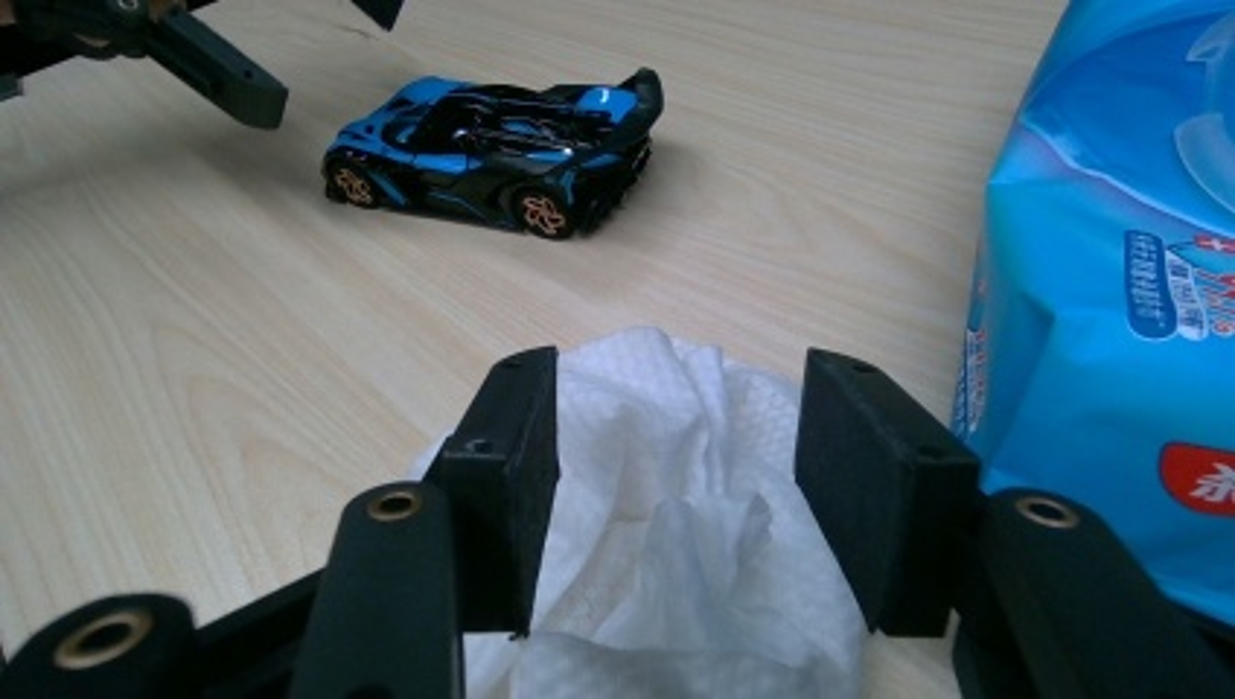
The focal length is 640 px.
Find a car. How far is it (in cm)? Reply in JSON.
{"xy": [502, 155], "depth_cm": 22.6}
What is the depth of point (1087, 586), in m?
0.055
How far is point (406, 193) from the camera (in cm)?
24.8
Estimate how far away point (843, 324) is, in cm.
18.6
